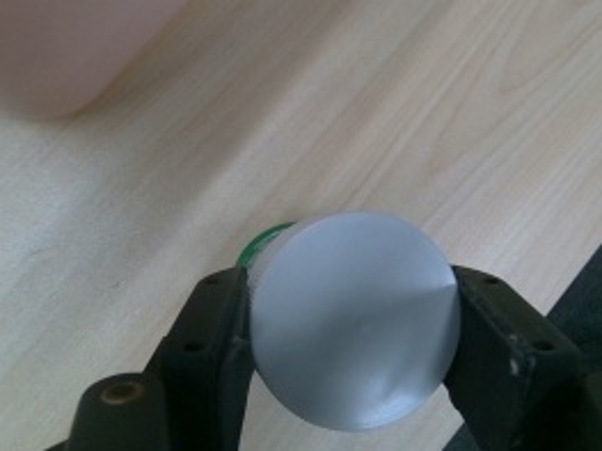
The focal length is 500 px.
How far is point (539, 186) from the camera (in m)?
0.183
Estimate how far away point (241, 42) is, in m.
0.153
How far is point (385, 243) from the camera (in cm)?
8.9
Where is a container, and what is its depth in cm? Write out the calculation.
Pixel: (353, 321)
Opposite edges: (350, 214), (359, 431)
Apparent size = √((359 - 350)² + (431 - 214)²) = 217 px
Actual size ≈ 3.8 cm
Distance from the camera = focal length · actual size / apparent size = 500 · 3.8 / 217 = 8.8 cm
